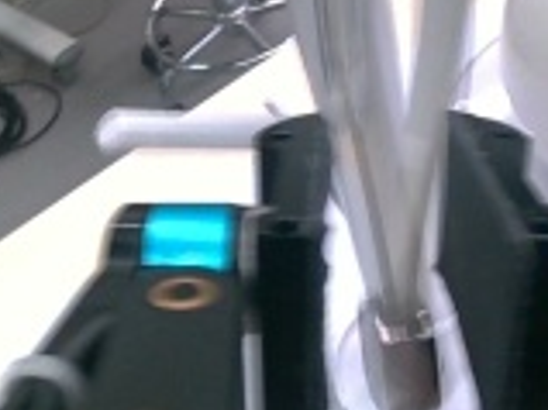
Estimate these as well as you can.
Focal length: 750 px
1. Estimate, in the real 3D scene, the distance from point column 525, row 39 to point column 277, row 373. In centimeters, please. A rough figure will do.
About 18 centimeters.
2. Estimate, in the real 3D scene, the distance from point column 29, row 236 to point column 277, row 63. In centimeters, please. A rough figure will do.
About 16 centimeters.
3. Estimate, in the real 3D scene, the distance from point column 8, row 108 to point column 194, row 284. In centimeters, please. A rough figure will do.
About 145 centimeters.
4. Do you think point column 194, row 284 or point column 132, row 187 is closer to the camera?
Point column 194, row 284.
5. From where the camera sits, does point column 277, row 63 lie nearer than point column 277, row 373? Reply YES or NO.
NO.
6. Estimate how far from the lens point column 8, row 108 is. In centimeters, please. A rough figure will do.
About 143 centimeters.
7. what depth is point column 29, row 236 at
In centimeters, please. A rough figure will do.
About 37 centimeters.
8. What's the depth to point column 525, row 39 in centimeters? A rough figure will do.
About 23 centimeters.
